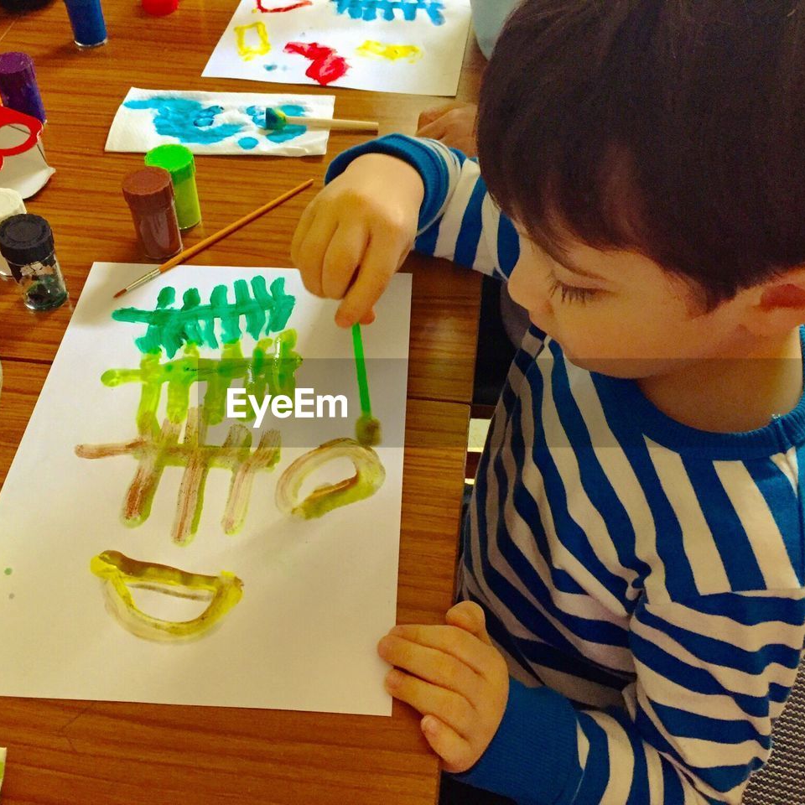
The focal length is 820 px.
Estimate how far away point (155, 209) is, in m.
0.756
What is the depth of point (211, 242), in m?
0.797
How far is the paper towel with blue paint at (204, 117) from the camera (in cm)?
92.4
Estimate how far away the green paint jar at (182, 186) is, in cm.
79.7
